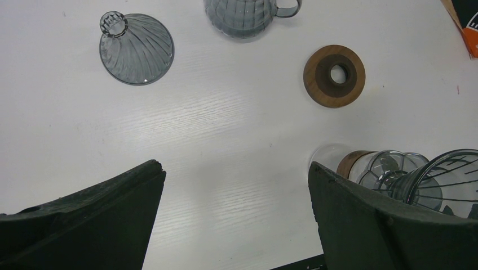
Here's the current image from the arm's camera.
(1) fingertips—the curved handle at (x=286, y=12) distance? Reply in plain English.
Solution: About 327 mm.
